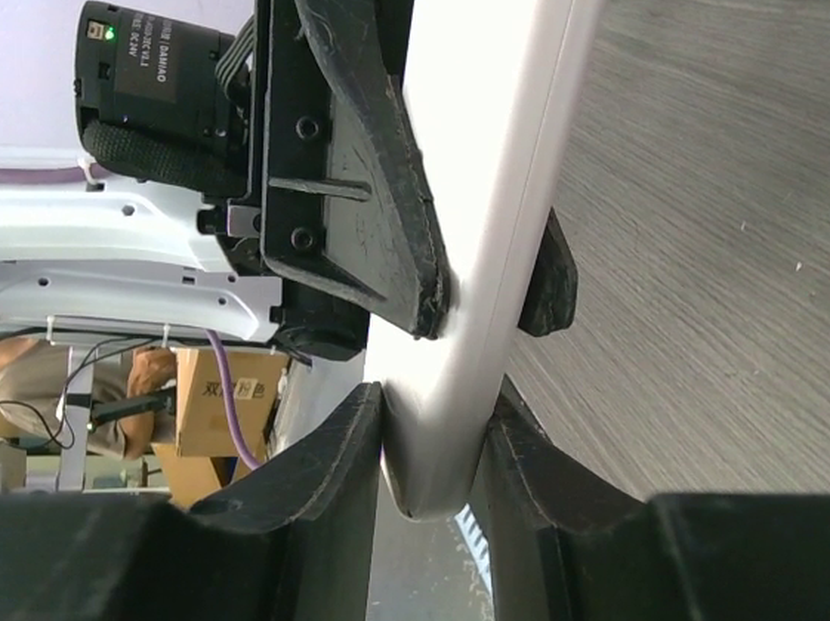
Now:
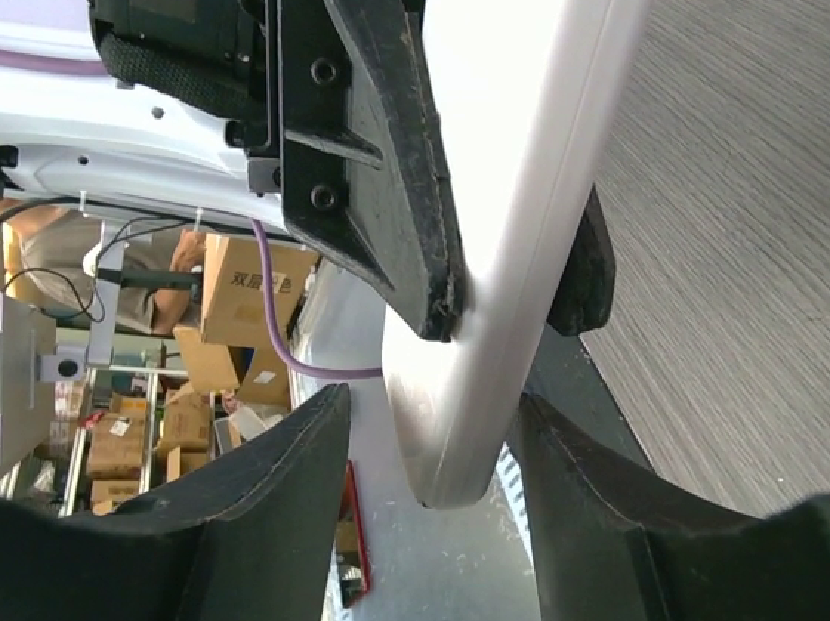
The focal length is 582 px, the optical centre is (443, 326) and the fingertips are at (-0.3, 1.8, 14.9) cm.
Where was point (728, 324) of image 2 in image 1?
[660, 387]
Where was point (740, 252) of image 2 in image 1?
[659, 319]
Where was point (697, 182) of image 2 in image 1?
[614, 259]
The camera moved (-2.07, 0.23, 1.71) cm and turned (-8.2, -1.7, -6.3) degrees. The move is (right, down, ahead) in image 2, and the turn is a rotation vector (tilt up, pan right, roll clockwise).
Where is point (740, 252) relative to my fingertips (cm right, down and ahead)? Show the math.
In image 1: (659, 319)
Lens distortion: small
Corrected for the turn = (659, 319) rotated by (8.2, 1.7, 6.3) degrees = (685, 260)
Shift in x = 685 − 740 = -55 px
Pixels from centre = 685 − 443 = 242 px
Depth = (focal length × move right − pixels from centre × move ahead) ÷ shift = (582 × (-2.07) − 242 × 1.71) ÷ (-55) = (-1204.74 − 413.82) ÷ (-55) = -1618.56 ÷ (-55) = 29.4 cm
Right of the camera ≈ 15.2 cm
Down from the camera ≈ -3.8 cm
Offset = (right, down, depth) − fingertips = (15.2, -3.8, 29.4) − (-0.3, 1.8, 14.9) = (15.5, -5.6, 14.5) cm
Is that point where the fingertips would close? no
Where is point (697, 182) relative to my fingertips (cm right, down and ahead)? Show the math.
In image 1: (614, 259)
Lens distortion: small
Corrected for the turn = (614, 259) rotated by (8.2, 1.7, 6.3) degrees = (649, 193)
Shift in x = 649 − 697 = -48 px
Pixels from centre = 649 − 443 = 206 px
Depth = (focal length × move right − pixels from centre × move ahead) ÷ shift = (582 × (-2.07) − 206 × 1.71) ÷ (-48) = (-1204.74 − 352.26) ÷ (-48) = -1557 ÷ (-48) = 32.4 cm
Right of the camera ≈ 14.3 cm
Down from the camera ≈ -8.1 cm
Offset = (right, down, depth) − fingertips = (14.3, -8.1, 32.4) − (-0.3, 1.8, 14.9) = (14.6, -9.9, 17.5) cm
Is that point where the fingertips would close? no
